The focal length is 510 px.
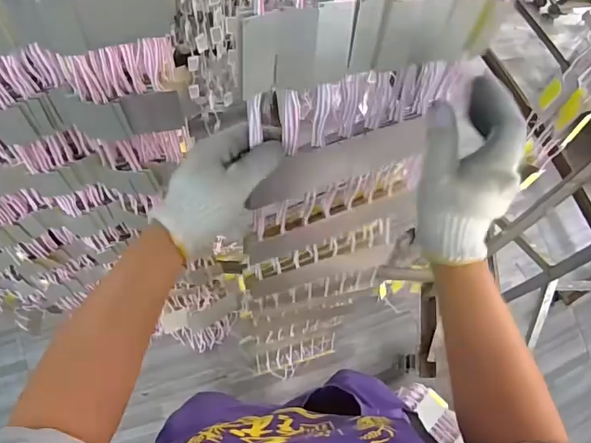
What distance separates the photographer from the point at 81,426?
0.326 metres

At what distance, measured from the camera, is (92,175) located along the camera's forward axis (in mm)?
655

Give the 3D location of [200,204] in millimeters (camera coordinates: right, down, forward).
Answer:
(-78, -14, 415)

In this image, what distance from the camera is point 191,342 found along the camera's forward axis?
1.390 metres

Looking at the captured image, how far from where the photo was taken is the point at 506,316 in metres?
0.388

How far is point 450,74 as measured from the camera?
1.611 ft

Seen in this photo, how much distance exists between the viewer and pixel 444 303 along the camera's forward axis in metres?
0.417

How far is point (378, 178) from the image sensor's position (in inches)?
24.39

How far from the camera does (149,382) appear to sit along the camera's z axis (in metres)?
1.394

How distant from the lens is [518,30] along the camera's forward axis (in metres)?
1.967
